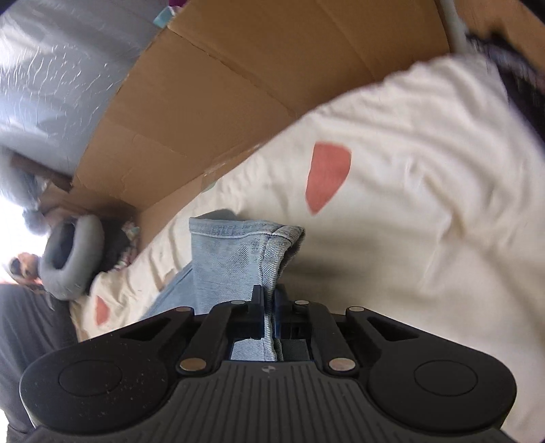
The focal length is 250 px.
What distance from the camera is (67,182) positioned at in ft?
1.63

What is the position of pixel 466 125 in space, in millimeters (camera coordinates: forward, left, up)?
(143, -161, 88)

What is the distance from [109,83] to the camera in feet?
0.96

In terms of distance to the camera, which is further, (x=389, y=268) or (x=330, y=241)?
(x=330, y=241)

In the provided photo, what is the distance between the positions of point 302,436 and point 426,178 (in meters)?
0.20

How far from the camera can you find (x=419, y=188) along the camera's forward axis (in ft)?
0.56

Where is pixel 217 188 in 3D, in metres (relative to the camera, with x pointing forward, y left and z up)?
(0.363, 0.075, 0.068)

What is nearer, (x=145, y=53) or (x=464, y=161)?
(x=464, y=161)

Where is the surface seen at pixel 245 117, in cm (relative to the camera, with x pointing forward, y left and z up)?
(31.3, 3.2, 15.8)

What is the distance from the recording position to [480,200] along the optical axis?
13.1 centimetres

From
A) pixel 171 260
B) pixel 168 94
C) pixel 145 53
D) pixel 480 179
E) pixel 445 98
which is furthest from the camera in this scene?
pixel 171 260

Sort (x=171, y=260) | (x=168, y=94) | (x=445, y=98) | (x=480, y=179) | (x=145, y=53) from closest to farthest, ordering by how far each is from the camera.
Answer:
(x=480, y=179) < (x=445, y=98) < (x=145, y=53) < (x=168, y=94) < (x=171, y=260)

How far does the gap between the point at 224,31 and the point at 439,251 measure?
0.27m

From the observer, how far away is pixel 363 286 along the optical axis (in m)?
0.18

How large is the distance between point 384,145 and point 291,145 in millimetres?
113

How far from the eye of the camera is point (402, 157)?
188 mm

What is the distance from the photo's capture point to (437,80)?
6.37 inches

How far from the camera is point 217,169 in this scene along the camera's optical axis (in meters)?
0.42

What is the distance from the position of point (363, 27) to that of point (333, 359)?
0.27 metres

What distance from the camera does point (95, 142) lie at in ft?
1.19

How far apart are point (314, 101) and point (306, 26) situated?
0.11 metres

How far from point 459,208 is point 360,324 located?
5.31 inches

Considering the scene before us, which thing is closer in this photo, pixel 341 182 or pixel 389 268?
pixel 389 268
